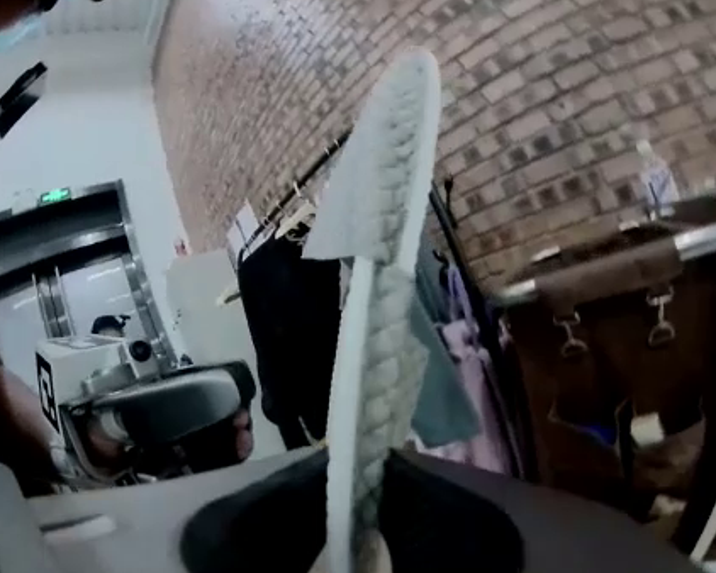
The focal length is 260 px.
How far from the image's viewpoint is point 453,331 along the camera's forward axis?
1.535 ft

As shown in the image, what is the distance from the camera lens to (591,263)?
21.6 centimetres

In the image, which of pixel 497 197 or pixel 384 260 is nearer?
pixel 384 260

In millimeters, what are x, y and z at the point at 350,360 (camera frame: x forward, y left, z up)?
(80, 2, -24)

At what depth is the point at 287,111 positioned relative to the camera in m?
1.074

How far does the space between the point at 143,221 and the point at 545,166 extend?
320.9cm

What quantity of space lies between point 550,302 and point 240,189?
5.574 feet

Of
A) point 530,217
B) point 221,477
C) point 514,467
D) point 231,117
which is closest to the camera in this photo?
point 221,477

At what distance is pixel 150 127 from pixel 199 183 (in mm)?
1698

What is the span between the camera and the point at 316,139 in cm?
101.4

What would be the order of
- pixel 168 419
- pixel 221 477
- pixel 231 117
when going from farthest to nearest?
pixel 231 117, pixel 168 419, pixel 221 477

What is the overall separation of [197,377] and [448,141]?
81.6 cm

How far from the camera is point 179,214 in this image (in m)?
2.493

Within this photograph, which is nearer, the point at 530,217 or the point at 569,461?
the point at 569,461

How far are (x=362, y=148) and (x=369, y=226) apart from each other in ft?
0.142

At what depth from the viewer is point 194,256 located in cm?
167.9

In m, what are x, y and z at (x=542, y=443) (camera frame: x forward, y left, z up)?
(0.315, -0.303, -0.246)

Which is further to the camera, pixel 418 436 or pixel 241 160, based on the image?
pixel 241 160

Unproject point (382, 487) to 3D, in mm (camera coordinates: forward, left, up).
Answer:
(78, -9, -75)

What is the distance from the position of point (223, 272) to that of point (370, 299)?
6.461 ft

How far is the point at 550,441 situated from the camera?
0.980ft

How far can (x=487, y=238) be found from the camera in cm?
68.5

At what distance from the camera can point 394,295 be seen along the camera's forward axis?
9.1 cm
